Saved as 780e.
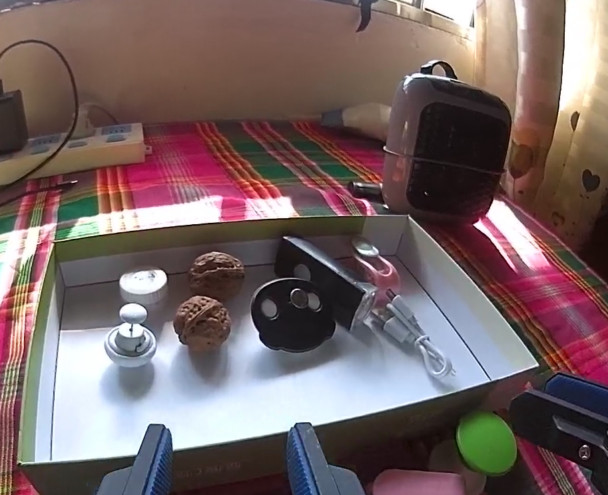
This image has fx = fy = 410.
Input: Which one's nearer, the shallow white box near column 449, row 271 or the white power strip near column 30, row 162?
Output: The shallow white box is closest.
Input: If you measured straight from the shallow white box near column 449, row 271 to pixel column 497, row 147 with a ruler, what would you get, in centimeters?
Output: 16.0 centimetres
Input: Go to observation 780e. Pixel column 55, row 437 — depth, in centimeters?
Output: It's 14.1 centimetres away.
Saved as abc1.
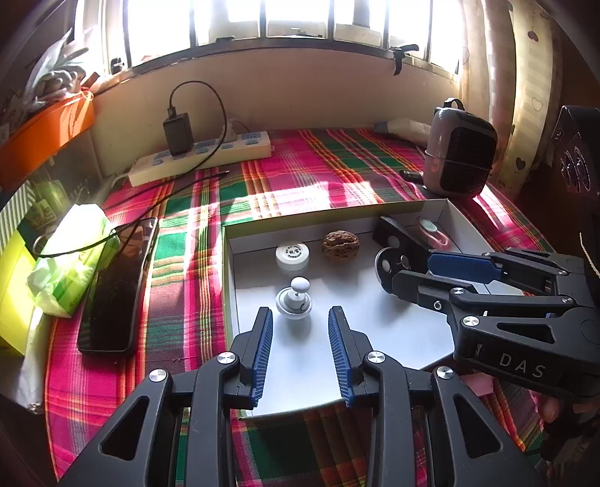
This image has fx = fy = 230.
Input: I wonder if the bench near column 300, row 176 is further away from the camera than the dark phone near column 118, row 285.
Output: Yes
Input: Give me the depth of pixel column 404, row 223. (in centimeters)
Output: It's 23.1 centimetres away.
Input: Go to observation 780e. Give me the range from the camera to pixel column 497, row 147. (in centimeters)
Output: The camera is 34.2 centimetres from pixel column 497, row 147.
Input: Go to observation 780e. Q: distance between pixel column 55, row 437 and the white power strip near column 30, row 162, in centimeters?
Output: My estimate is 32.6 centimetres.
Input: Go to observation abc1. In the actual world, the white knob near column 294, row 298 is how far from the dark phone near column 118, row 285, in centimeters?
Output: They're about 17.5 centimetres apart.
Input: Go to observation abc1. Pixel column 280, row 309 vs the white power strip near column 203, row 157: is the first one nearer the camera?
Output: Yes
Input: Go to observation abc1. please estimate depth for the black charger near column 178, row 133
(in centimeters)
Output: It's 30.2 centimetres away.
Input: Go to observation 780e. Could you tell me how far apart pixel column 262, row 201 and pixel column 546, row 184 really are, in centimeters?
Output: They're about 78.5 centimetres apart.
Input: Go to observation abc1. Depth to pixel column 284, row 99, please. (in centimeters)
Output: Pixel column 284, row 99 sits about 40.5 centimetres away.
